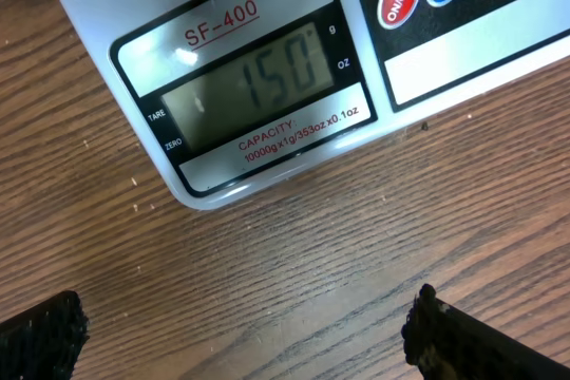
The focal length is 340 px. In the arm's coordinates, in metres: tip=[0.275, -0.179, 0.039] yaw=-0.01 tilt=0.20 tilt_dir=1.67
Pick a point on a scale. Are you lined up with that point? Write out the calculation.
Scale: at (259, 84)
Spot straight below the gripper: (253, 243)
Offset right in the picture ≈ 0.001 m
Offset up in the picture ≈ 0.062 m
Picture right, in the arm's axes = (cos(yaw), sin(yaw)) = (cos(-0.01), sin(-0.01)) = (1.000, -0.010)
Picture up, in the arm's axes = (-sin(yaw), cos(yaw)) = (0.010, 1.000)
Move = offset right × picture right + offset up × picture up = 0.001 × (1.000, -0.010) + 0.062 × (0.010, 1.000) = (0.002, 0.062) m
New position = tip + move = (0.275, -0.179) + (0.002, 0.062) = (0.277, -0.117) m
Distance to move = √(0.002² + 0.062²) = 0.062 m
Lined up (within 0.02 m)? 0.062 ≥ 0.02, so no
